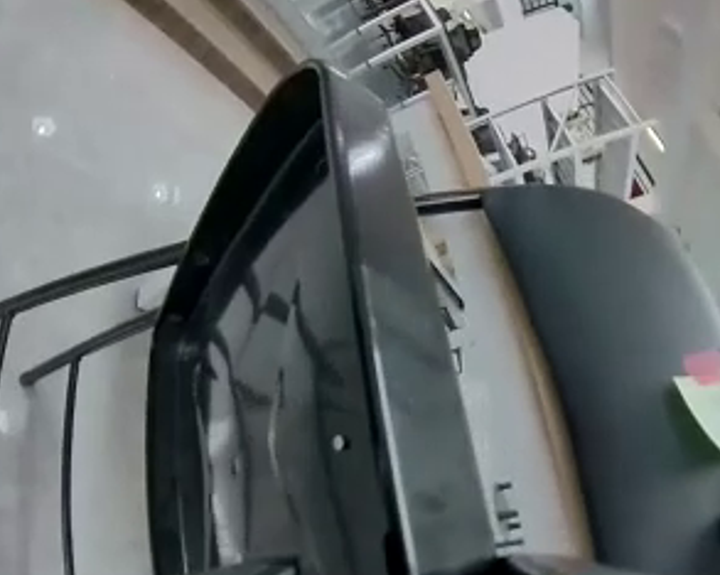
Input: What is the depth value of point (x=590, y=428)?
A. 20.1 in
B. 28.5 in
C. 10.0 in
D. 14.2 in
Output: C.
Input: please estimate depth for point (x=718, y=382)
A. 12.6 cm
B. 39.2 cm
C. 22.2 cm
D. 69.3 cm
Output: C.
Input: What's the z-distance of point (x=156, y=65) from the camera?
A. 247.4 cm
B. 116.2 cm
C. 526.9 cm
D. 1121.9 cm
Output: B.
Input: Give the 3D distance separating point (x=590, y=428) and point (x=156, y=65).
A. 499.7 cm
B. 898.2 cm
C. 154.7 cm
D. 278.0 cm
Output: C.
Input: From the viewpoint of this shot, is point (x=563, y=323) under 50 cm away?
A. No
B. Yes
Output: B.
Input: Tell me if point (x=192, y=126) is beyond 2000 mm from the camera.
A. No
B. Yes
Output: A.
